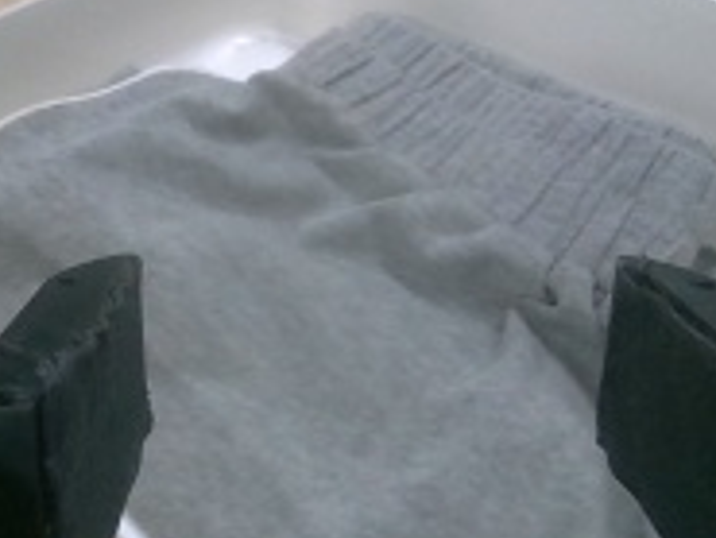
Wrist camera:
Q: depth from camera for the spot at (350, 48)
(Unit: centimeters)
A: roughly 28.3 centimeters
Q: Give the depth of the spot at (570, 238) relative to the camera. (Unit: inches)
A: roughly 9.4 inches
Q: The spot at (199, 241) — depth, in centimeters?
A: roughly 23.9 centimeters
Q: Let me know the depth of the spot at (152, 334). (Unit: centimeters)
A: roughly 22.6 centimeters
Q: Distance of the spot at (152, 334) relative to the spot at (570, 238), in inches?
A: roughly 4.7 inches
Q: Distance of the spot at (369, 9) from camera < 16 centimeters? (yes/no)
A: no
